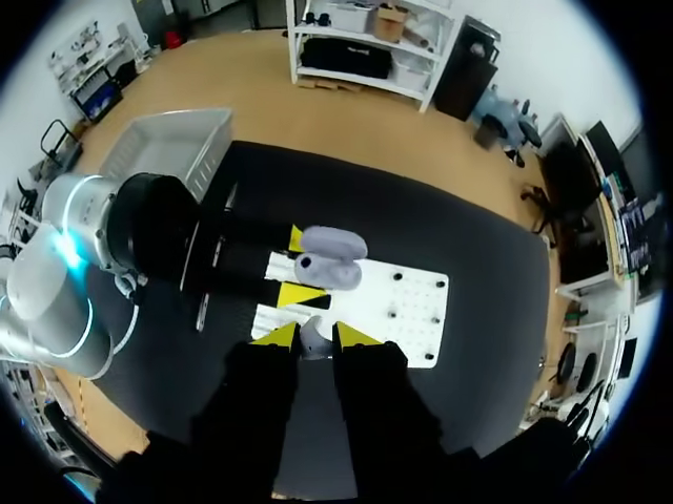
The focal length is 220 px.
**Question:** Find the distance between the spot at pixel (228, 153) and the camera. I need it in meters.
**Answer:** 0.407 m

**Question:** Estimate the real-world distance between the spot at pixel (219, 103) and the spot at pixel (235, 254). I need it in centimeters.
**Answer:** 184.1 cm

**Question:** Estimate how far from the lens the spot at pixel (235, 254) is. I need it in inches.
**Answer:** 13.4 in

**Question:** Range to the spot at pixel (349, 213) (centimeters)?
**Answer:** 37.5 cm

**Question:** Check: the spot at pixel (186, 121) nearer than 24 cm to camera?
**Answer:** nope

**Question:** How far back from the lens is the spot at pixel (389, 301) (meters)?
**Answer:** 0.325 m

